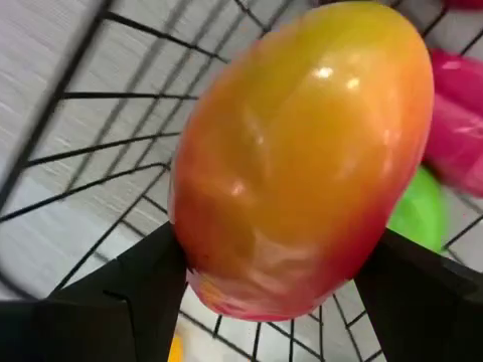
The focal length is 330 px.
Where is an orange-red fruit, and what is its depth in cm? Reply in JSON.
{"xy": [303, 151], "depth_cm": 6.4}
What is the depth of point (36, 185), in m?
0.26
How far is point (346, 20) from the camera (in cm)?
6.2
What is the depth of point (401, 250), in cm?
8.1
